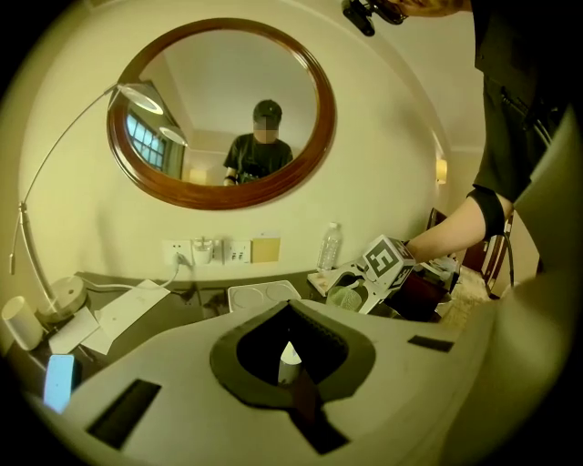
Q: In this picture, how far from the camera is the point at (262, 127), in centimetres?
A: About 37.2 cm
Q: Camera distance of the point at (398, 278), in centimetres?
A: About 19.4 cm
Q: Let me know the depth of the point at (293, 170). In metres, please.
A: About 0.431 m
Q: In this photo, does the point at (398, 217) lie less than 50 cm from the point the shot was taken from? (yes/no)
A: No
